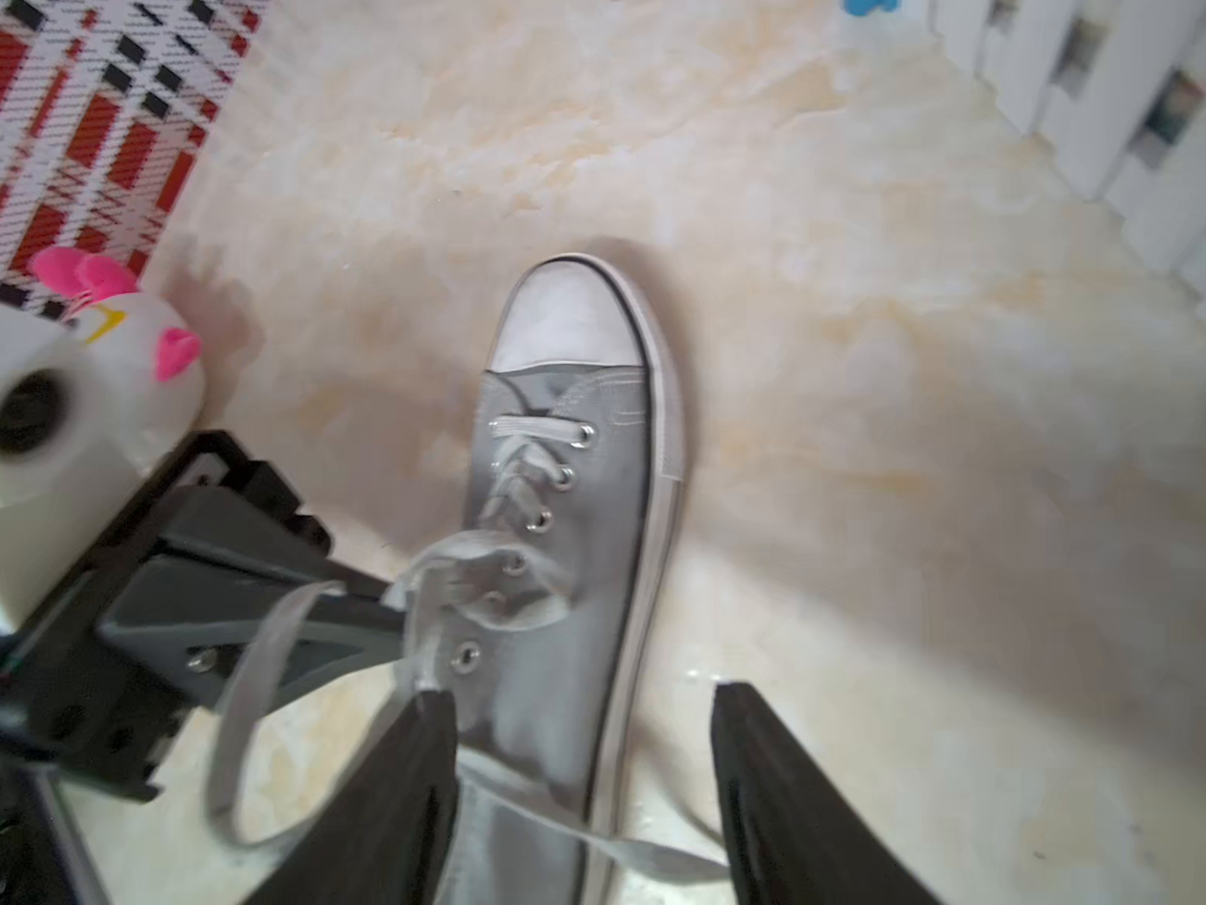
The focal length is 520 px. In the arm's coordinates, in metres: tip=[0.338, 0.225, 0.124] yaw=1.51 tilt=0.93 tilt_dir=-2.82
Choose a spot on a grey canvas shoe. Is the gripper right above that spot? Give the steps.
Grey canvas shoe: at (527, 598)
Going straight down, the gripper lands at: (718, 692)
Error right in the picture: about -0.051 m
Error up in the picture: about 0.027 m
Picture right, in the arm's axes = (cos(yaw), sin(yaw)) = (cos(1.51), sin(1.51)) = (0.061, 0.998)
Picture up, in the arm's axes = (-sin(yaw), cos(yaw)) = (-0.998, 0.061)
Move = error right * picture right + error up * picture up = -0.051 * (0.061, 0.998) + 0.027 * (-0.998, 0.061) = (-0.030, -0.049) m
Target = tip + move = (0.338, 0.225) + (-0.030, -0.049) = (0.308, 0.176) m
Distance to move = sqrt((-0.030)^2 + (-0.049)^2) = 0.057 m
Lined up (within 0.02 m)? 0.057 >= 0.02, so no
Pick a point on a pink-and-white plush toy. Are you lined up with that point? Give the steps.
Pink-and-white plush toy: at (128, 325)
Going straight down, the gripper lands at: (718, 692)
Error right in the picture: about -0.365 m
Error up in the picture: about 0.199 m
Picture right, in the arm's axes = (cos(yaw), sin(yaw)) = (cos(1.51), sin(1.51)) = (0.061, 0.998)
Picture up, in the arm's axes = (-sin(yaw), cos(yaw)) = (-0.998, 0.061)
Move = error right * picture right + error up * picture up = -0.365 * (0.061, 0.998) + 0.199 * (-0.998, 0.061) = (-0.221, -0.352) m
Target = tip + move = (0.338, 0.225) + (-0.221, -0.352) = (0.117, -0.127) m
Distance to move = sqrt((-0.221)^2 + (-0.352)^2) = 0.416 m
Lined up (within 0.02 m)? 0.416 >= 0.02, so no
